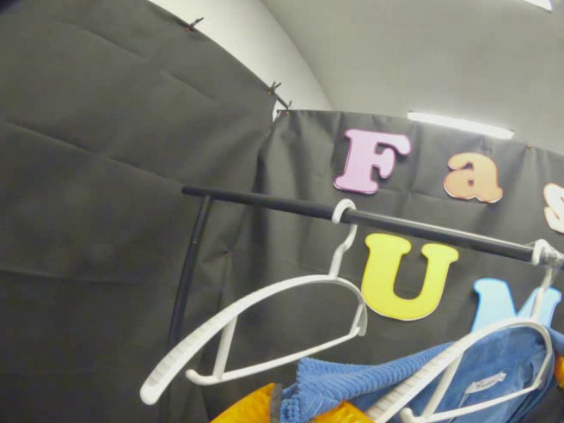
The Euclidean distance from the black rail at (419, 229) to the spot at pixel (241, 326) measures 78 cm.
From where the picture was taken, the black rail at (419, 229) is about 25 cm away.
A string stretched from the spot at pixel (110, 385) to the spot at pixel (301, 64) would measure 260 cm.
